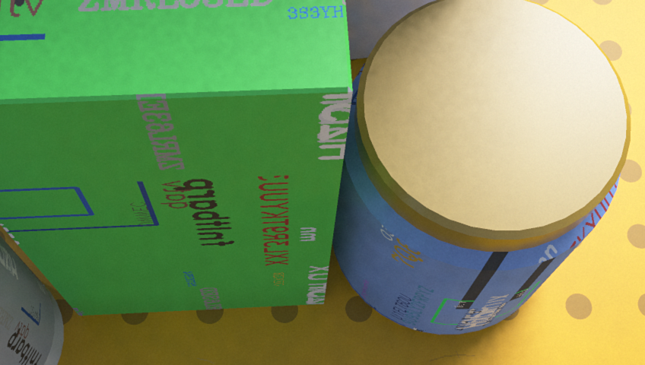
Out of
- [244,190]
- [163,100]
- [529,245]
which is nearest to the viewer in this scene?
[163,100]

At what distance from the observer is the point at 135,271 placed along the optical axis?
305mm

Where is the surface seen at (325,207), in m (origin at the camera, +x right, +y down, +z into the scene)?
(0.001, 0.007, 0.258)

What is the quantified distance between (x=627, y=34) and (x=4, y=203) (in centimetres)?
28.7

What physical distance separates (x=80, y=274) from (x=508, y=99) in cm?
15.0

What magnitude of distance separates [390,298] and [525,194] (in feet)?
0.278

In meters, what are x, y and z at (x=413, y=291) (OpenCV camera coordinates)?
(0.031, 0.037, 0.308)

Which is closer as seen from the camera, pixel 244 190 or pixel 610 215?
pixel 244 190

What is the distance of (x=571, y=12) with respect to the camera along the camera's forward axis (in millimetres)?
413

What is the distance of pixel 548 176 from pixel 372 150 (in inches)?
2.00

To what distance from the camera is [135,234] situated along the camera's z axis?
0.270m

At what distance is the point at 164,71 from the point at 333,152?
0.049m

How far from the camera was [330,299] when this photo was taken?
35.9 cm

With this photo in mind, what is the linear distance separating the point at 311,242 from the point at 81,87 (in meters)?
0.112

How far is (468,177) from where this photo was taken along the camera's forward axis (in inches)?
10.28

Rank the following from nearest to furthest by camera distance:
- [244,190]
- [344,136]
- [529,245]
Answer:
[344,136], [244,190], [529,245]

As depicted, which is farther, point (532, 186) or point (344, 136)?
point (532, 186)

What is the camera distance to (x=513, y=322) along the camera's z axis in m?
0.358

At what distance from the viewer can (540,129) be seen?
268 millimetres

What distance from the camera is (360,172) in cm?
27.9

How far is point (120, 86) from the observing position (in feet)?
0.632

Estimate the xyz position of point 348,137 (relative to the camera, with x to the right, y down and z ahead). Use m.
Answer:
(0.008, -0.014, 0.284)
